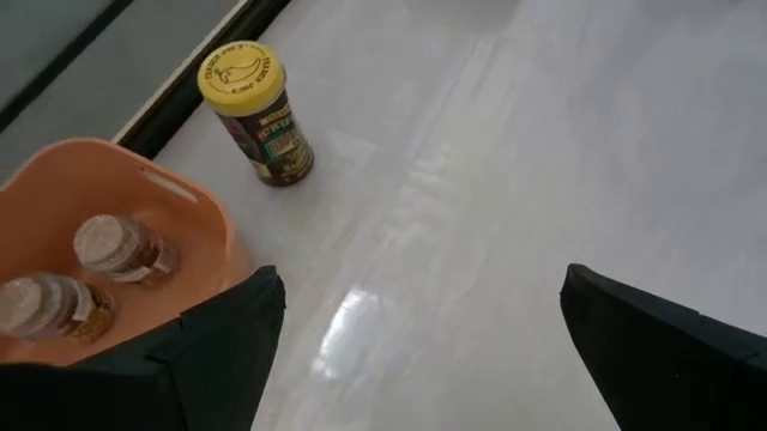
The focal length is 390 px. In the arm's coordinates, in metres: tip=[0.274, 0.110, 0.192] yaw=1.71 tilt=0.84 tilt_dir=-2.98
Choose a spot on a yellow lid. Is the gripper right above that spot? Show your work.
Yellow lid: at (241, 76)
Where the gripper would land: (409, 370)
Offset right in the picture: about -0.097 m
Offset up in the picture: about 0.146 m
Picture right, in the arm's axes = (cos(yaw), sin(yaw)) = (cos(1.71), sin(1.71)) = (-0.139, 0.990)
Picture up, in the arm's axes = (-sin(yaw), cos(yaw)) = (-0.990, -0.139)
Move = offset right * picture right + offset up * picture up = -0.097 * (-0.139, 0.990) + 0.146 * (-0.990, -0.139) = (-0.131, -0.116) m
New position = tip + move = (0.274, 0.110) + (-0.131, -0.116) = (0.143, -0.006) m
Distance to move = sqrt((-0.131)^2 + (-0.116)^2) = 0.175 m
Lined up (within 0.02 m)? 0.175 >= 0.02, so no
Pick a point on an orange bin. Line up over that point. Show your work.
Orange bin: at (84, 178)
Where the gripper would land: (409, 370)
Offset right in the picture: about -0.218 m
Offset up in the picture: about 0.112 m
Picture right, in the arm's axes = (cos(yaw), sin(yaw)) = (cos(1.71), sin(1.71)) = (-0.139, 0.990)
Picture up, in the arm's axes = (-sin(yaw), cos(yaw)) = (-0.990, -0.139)
Move = offset right * picture right + offset up * picture up = -0.218 * (-0.139, 0.990) + 0.112 * (-0.990, -0.139) = (-0.081, -0.231) m
New position = tip + move = (0.274, 0.110) + (-0.081, -0.231) = (0.193, -0.121) m
Distance to move = sqrt((-0.081)^2 + (-0.231)^2) = 0.245 m
Lined up already (within 0.02 m)? 0.245 >= 0.02, so no
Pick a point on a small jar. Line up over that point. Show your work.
Small jar: at (121, 250)
Where the gripper would land: (409, 370)
Offset right in the picture: about -0.180 m
Offset up in the picture: about 0.063 m
Picture right, in the arm's axes = (cos(yaw), sin(yaw)) = (cos(1.71), sin(1.71)) = (-0.139, 0.990)
Picture up, in the arm's axes = (-sin(yaw), cos(yaw)) = (-0.990, -0.139)
Move = offset right * picture right + offset up * picture up = -0.180 * (-0.139, 0.990) + 0.063 * (-0.990, -0.139) = (-0.037, -0.187) m
New position = tip + move = (0.274, 0.110) + (-0.037, -0.187) = (0.237, -0.077) m
Distance to move = sqrt((-0.037)^2 + (-0.187)^2) = 0.191 m
Lined up already (within 0.02 m)? 0.191 >= 0.02, so no
